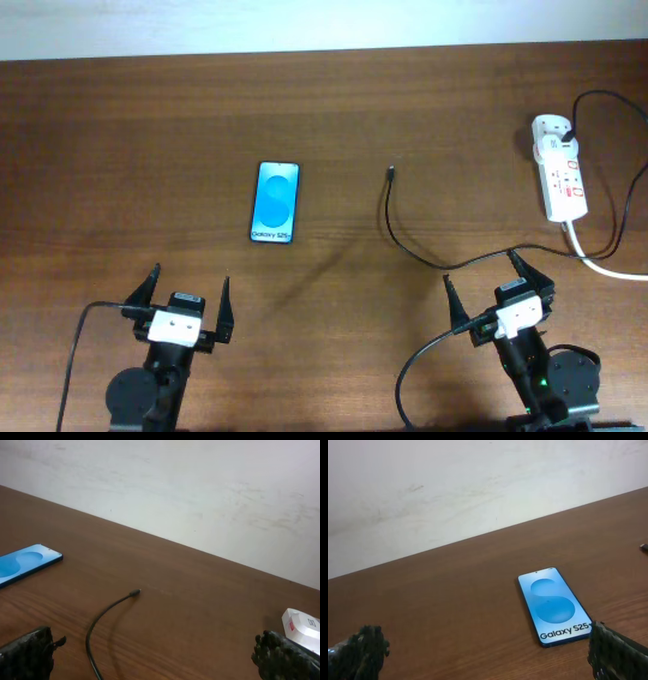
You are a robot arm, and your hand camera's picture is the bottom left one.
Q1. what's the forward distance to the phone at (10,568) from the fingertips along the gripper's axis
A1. about 25.9 cm

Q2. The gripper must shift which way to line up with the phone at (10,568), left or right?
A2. left

